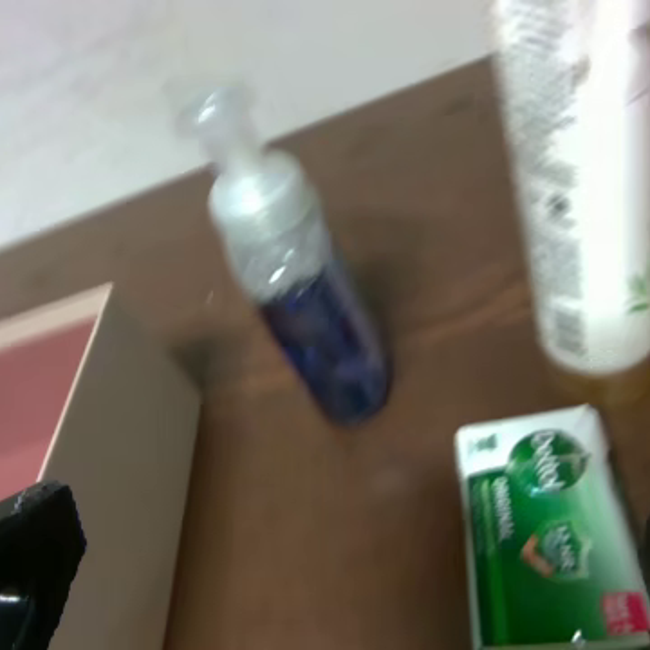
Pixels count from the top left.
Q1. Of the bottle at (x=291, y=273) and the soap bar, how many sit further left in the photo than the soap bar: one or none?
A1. one

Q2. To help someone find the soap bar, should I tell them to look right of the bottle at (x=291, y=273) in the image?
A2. yes

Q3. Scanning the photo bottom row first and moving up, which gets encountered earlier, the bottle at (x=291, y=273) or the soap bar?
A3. the soap bar

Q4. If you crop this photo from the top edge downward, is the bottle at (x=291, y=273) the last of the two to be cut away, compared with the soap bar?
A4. no

